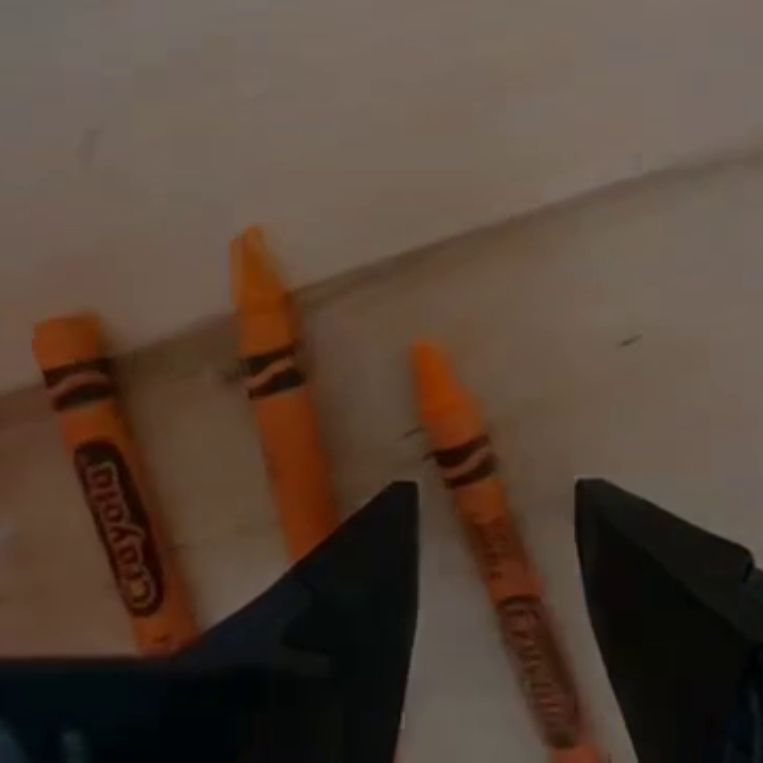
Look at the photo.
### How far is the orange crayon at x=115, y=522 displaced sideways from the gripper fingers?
My estimate is 6.3 cm left.

